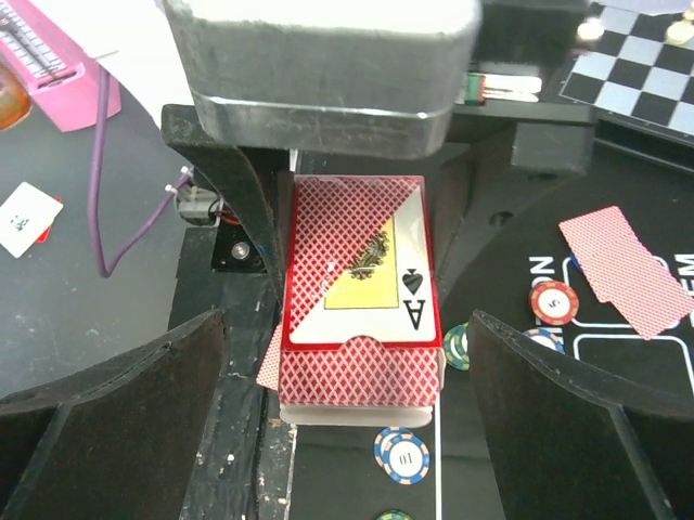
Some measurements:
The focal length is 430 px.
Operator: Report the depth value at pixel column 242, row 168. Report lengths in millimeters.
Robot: 131
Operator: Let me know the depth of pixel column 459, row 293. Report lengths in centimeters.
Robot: 42.5
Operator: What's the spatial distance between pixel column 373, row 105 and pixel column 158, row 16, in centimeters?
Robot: 32.7
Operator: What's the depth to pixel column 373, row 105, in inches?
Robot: 2.4
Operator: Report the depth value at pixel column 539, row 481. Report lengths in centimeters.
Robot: 9.2
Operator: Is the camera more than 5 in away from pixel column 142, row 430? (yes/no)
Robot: no
